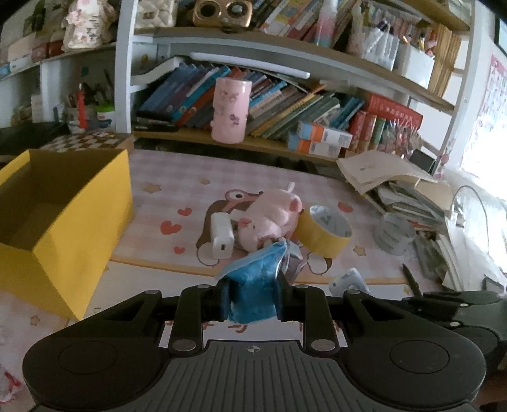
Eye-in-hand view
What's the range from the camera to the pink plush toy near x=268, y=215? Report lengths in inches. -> 12.7 in
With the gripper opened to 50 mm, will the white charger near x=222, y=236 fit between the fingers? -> yes
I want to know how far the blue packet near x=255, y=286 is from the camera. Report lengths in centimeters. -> 12.9 cm
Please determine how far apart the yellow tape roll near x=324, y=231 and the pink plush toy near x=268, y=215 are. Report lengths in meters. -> 0.083 m
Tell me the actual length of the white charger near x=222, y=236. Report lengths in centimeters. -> 6.5 cm
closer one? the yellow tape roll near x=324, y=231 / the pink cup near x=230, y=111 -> the yellow tape roll
